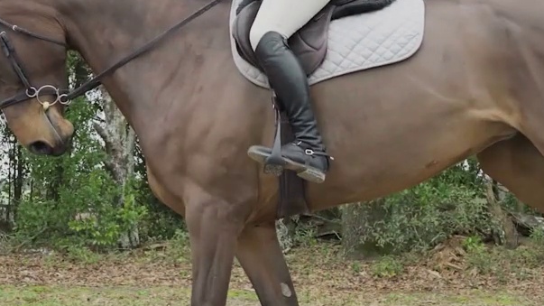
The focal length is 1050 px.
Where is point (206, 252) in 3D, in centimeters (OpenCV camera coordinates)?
(-33, 50, 526)

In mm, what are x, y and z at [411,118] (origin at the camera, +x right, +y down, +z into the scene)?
(716, -175, 5405)

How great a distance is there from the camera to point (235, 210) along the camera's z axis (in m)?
5.31

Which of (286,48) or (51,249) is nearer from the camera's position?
(286,48)

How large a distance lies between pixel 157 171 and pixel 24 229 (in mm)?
16572

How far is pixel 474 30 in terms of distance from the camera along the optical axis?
18.1ft

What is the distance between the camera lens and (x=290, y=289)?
579 centimetres

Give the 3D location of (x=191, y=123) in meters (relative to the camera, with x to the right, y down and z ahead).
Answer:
(-0.41, -0.15, 5.39)

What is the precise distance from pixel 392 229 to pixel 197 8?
1269cm

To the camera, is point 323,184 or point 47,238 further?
point 47,238

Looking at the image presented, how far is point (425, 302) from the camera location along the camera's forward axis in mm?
14069

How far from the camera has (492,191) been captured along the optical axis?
19.2m

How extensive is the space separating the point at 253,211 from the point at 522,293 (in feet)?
35.2

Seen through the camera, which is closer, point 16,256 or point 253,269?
point 253,269

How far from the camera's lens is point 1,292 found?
15.1 m

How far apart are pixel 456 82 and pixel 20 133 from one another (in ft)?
7.69

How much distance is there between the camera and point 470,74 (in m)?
5.45

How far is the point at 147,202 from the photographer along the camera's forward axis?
23.0 m

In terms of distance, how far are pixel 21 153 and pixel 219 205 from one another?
2122cm

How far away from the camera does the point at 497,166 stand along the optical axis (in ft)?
19.6

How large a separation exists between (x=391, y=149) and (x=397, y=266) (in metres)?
11.8
